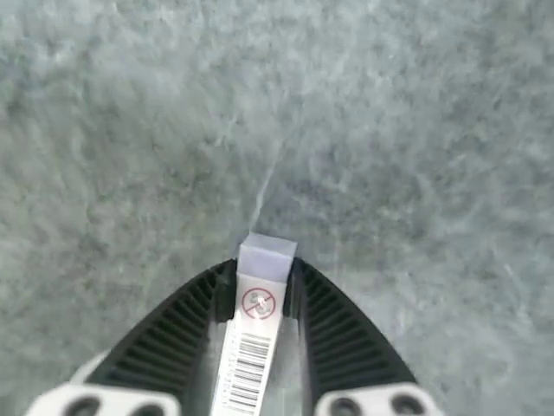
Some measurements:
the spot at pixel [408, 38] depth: 4.3 inches.
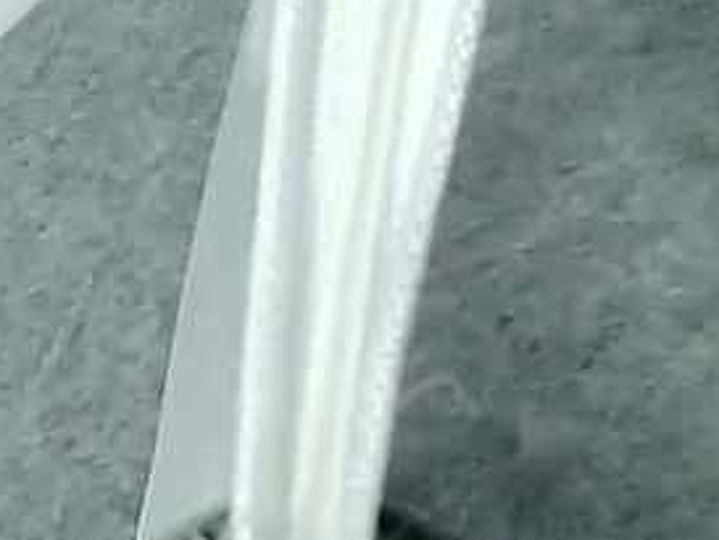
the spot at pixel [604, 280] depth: 10.8 inches.
